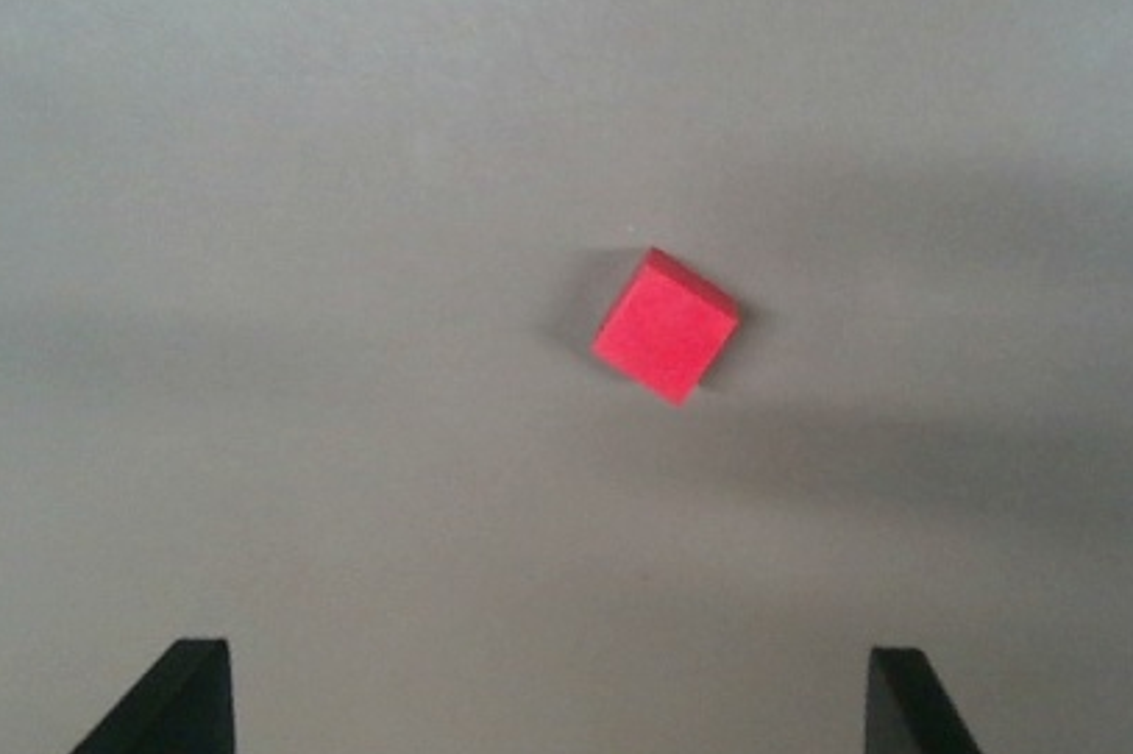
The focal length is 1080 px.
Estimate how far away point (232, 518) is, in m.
0.412
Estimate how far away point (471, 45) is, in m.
0.372
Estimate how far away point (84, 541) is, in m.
0.419
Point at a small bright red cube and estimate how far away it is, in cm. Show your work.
Position in the image: (669, 324)
Endpoints: (635, 377), (700, 276)
Span in the image = √((700 − 635)² + (377 − 276)²) = 120 px
Real span ≈ 4.0 cm
Distance from the camera = focal length × real span / span in the image = 1080 × 4.0 / 120 = 36.0 cm
